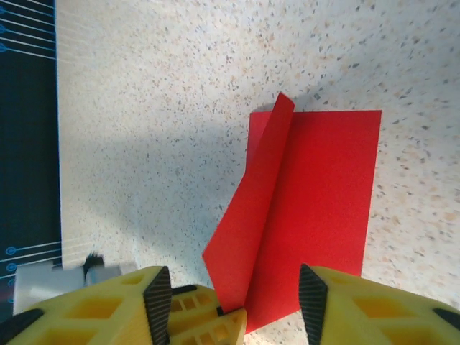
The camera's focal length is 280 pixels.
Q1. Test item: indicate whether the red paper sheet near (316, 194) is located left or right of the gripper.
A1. Easy: right.

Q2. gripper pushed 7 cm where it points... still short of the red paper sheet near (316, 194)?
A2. yes

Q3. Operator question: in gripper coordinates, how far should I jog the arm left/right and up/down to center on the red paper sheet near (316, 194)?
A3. It's 5.4 cm right and 2.1 cm down in the gripper's frame.

